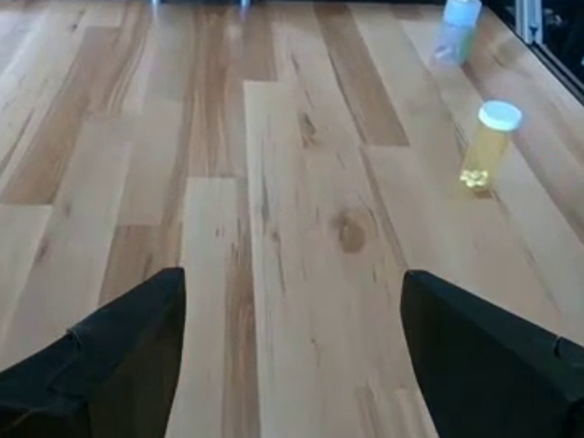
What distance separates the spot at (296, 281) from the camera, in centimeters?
It's about 31.8 cm away.

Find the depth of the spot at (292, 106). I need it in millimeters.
It's 462 mm away.

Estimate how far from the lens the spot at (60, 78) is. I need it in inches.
Its depth is about 18.3 in.

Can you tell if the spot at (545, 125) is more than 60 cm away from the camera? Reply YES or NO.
NO.

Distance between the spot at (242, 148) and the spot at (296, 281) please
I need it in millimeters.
Straight line: 137 mm.

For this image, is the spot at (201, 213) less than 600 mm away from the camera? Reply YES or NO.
YES.

